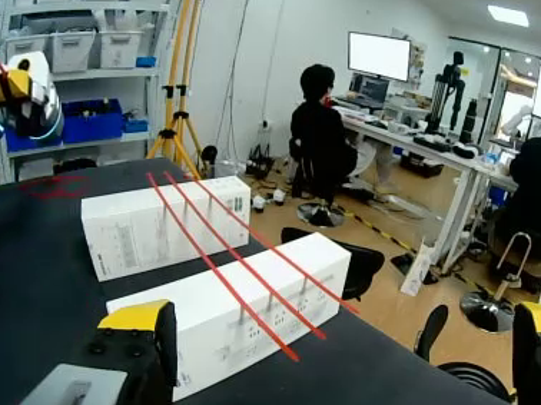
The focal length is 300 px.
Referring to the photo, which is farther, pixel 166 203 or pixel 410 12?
pixel 410 12

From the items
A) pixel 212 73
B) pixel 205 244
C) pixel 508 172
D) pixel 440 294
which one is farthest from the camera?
pixel 212 73

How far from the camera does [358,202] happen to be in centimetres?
263.8

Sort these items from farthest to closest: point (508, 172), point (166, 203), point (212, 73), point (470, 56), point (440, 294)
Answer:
point (470, 56) → point (212, 73) → point (440, 294) → point (508, 172) → point (166, 203)

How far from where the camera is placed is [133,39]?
59.68 inches

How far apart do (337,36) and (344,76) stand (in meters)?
0.544

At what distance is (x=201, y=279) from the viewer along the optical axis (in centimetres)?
29.8

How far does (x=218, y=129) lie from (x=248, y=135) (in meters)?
0.362

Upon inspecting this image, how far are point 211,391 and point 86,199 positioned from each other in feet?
1.026

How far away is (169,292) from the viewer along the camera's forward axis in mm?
274

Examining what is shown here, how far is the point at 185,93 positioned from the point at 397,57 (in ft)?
5.512

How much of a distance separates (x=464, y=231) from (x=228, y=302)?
261.3cm

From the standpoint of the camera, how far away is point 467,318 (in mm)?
1333

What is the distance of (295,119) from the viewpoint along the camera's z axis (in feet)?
6.261

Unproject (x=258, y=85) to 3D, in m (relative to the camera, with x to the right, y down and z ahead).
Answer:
(-0.158, -1.154, 2.861)

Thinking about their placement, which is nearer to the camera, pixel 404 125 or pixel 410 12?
pixel 404 125

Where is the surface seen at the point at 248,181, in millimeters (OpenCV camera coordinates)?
(-201, -189, 2707)

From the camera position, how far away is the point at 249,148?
314.2 centimetres

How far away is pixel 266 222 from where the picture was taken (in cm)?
212.6

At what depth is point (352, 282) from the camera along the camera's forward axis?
0.892 metres

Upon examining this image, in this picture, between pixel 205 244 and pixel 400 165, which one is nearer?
pixel 205 244

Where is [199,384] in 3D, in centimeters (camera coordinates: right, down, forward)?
(-8.8, 19.3, 27.8)

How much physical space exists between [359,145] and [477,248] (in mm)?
1269
